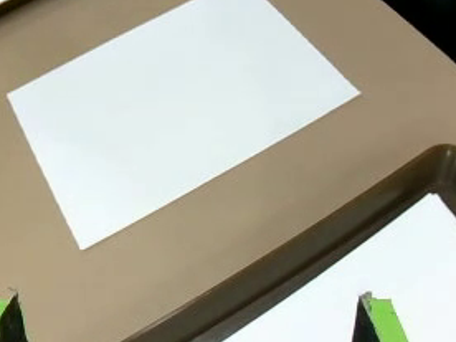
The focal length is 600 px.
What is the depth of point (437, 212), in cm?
46.4
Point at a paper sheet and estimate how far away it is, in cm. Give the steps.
Pixel: (190, 93)
Edges: (43, 173), (300, 33)
Apparent size = √((300 - 43)² + (173 - 33)²) = 293 px
Real size ≈ 29.4 cm
Distance = focal length × real size / apparent size = 600 × 29.4 / 293 = 60.2 cm
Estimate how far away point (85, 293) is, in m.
0.48
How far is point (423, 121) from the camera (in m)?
0.52
